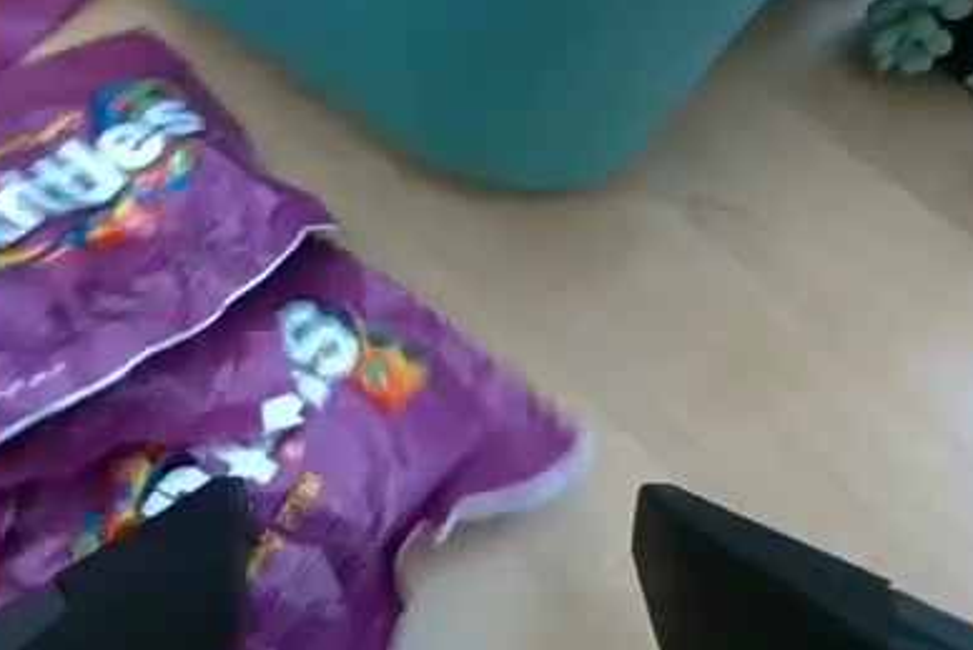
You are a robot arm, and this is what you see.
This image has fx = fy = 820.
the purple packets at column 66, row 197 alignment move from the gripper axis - left by 5.7 centimetres and up by 3.6 centimetres
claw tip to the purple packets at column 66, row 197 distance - 7.4 centimetres
